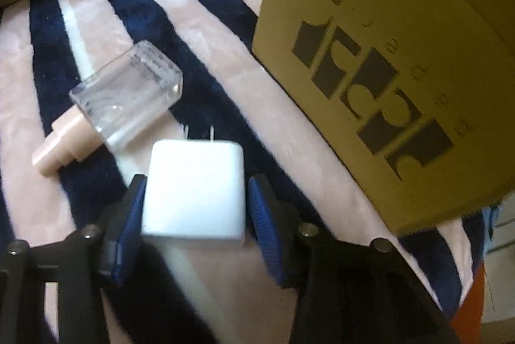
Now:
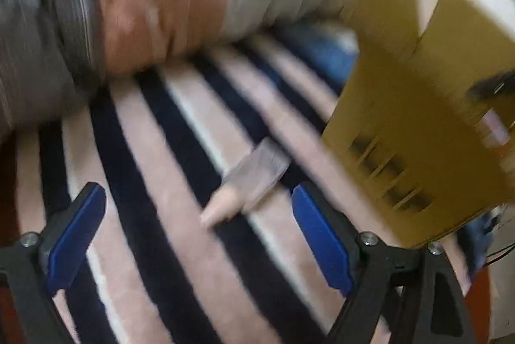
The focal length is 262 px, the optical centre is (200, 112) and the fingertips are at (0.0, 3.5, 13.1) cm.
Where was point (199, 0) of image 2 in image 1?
out of view
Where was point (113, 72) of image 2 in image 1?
out of view
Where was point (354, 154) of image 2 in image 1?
[299, 65]
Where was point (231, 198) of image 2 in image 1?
[80, 129]
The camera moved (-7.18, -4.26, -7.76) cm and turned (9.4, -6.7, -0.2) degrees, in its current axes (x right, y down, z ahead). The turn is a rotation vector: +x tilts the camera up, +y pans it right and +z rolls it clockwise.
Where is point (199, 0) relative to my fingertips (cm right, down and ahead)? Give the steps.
Match in image 1: out of view, so can't triangulate
Depth by eye ≈ 25.6 cm
Right of the camera ≈ -0.1 cm
Down from the camera ≈ -11.6 cm
From the fingertips = (right, down, depth) - fingertips = (-0.1, -11.6, 25.6) - (0.0, 3.5, 13.1) = (-0.1, -15.1, 12.5) cm
Is that point where the fingertips would close? no
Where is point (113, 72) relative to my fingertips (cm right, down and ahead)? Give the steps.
Match in image 1: out of view, so can't triangulate
Depth by eye ≈ 28.7 cm
Right of the camera ≈ -10.0 cm
Down from the camera ≈ -4.6 cm
From the fingertips = (right, down, depth) - fingertips = (-10.0, -4.6, 28.7) - (0.0, 3.5, 13.1) = (-10.0, -8.1, 15.6) cm
Is that point where the fingertips would close? no
